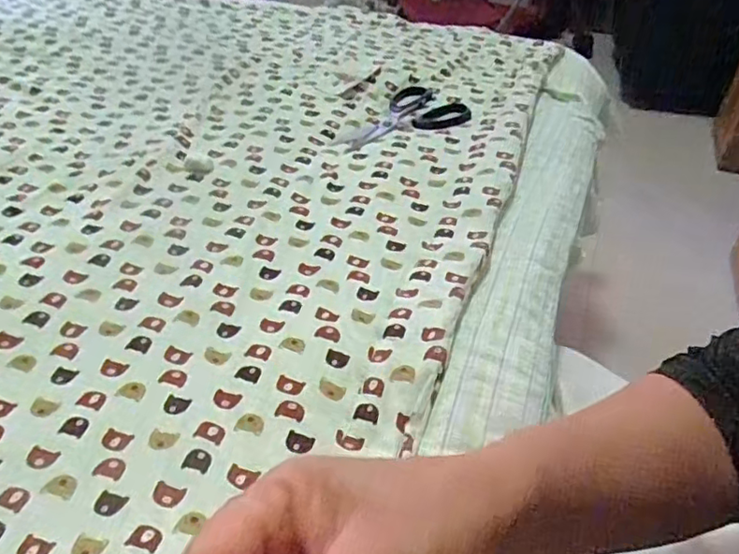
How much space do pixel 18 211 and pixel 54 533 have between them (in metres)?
0.335

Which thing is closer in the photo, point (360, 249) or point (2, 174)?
point (360, 249)

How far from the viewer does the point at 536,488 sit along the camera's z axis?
215 mm

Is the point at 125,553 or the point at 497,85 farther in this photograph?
the point at 497,85

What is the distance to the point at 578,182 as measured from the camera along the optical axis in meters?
0.671

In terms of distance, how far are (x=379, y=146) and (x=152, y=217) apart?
0.837 feet

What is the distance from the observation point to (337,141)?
0.685m

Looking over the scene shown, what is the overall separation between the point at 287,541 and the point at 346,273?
0.326m

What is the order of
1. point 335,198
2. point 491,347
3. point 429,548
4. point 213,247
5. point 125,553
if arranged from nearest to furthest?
point 429,548
point 125,553
point 491,347
point 213,247
point 335,198

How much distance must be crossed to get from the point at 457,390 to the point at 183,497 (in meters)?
0.187

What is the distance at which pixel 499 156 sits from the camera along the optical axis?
2.088 ft

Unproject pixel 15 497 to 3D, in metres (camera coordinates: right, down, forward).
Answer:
(-0.204, 0.127, 0.351)

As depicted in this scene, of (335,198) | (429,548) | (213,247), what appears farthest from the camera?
(335,198)

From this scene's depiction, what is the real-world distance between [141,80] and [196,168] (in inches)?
9.79

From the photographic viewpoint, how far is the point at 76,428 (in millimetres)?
386

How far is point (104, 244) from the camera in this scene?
1.712 feet

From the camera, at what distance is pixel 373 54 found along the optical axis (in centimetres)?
84.6

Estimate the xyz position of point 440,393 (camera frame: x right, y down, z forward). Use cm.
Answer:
(4.9, 8.0, 40.6)

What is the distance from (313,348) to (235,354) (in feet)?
0.184

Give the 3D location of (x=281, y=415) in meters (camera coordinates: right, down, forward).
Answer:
(-0.058, 0.092, 0.392)

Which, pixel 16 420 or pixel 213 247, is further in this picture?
pixel 213 247

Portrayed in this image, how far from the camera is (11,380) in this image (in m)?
0.415

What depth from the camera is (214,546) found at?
17.5 cm
